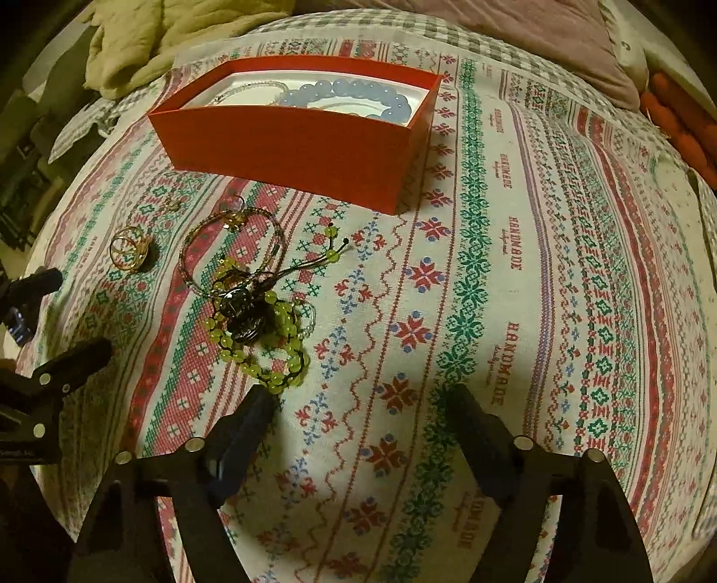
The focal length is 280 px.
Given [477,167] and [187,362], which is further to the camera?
[477,167]

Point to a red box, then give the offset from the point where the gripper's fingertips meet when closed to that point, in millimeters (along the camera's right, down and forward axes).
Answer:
(291, 143), offset (-36, -124, -11)

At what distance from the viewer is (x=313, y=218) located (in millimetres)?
143

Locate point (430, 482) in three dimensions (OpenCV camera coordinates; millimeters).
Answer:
(30, 70, 99)

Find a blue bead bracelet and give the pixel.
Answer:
(354, 92)

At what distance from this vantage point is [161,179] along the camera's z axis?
0.510 ft

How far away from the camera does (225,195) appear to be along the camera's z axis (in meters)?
0.150

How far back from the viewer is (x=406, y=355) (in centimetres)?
11.9

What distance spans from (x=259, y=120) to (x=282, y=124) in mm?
14

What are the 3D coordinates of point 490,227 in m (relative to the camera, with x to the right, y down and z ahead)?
(0.075, -0.051, 0.142)

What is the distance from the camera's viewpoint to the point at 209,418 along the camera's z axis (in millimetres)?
106

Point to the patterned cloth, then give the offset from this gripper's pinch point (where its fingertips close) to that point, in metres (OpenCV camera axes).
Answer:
[493, 268], offset (0.068, -0.061, 0.002)

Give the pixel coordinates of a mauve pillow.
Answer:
(559,40)

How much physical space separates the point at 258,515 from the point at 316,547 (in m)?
0.028

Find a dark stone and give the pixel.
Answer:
(257, 334)

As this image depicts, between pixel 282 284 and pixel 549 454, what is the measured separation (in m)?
0.132

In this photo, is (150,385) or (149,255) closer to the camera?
(150,385)

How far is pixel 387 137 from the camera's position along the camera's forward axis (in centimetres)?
10.0

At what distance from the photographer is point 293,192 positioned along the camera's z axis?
15.1 cm

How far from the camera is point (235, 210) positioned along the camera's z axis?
14.6 centimetres

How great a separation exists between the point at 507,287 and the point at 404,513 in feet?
0.386

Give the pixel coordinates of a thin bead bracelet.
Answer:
[233,244]

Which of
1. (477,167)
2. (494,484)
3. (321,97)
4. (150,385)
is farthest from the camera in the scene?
(477,167)
